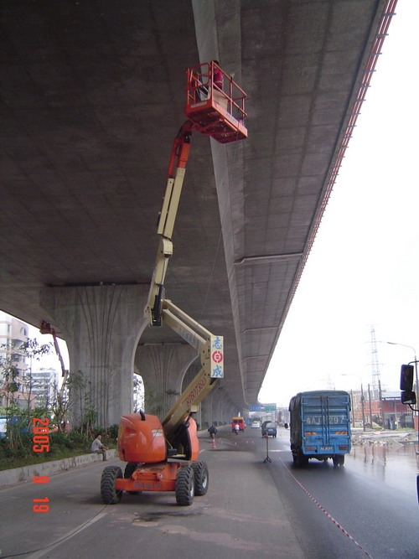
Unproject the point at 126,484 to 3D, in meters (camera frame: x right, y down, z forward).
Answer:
(-1.62, 3.99, 10.92)

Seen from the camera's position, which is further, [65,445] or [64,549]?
[65,445]

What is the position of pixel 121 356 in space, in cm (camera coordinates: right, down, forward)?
(-451, 394, 2872)

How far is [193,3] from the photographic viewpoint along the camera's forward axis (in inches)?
414

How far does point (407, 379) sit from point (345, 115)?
1077 cm

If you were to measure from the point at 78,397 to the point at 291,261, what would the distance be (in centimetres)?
1311

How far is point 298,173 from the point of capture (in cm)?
1984

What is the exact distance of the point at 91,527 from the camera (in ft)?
29.1

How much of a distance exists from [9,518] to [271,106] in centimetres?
1178

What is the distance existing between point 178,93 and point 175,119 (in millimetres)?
1061

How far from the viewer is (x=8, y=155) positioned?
50.2 feet

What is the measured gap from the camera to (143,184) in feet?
57.3

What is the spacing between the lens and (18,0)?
1003 centimetres

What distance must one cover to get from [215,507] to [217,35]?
10113mm

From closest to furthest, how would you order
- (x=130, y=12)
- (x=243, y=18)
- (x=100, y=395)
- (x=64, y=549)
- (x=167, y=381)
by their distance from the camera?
1. (x=64, y=549)
2. (x=130, y=12)
3. (x=243, y=18)
4. (x=100, y=395)
5. (x=167, y=381)

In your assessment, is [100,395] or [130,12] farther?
[100,395]

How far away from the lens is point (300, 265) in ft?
103

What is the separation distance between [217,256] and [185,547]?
1714cm

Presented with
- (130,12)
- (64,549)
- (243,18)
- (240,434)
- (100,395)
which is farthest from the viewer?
(240,434)

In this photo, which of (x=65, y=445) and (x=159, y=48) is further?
(x=65, y=445)

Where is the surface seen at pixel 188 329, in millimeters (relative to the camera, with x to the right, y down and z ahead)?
(-442, 1083, 12109)

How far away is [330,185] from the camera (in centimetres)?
2122

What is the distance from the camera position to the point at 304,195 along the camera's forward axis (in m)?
22.1
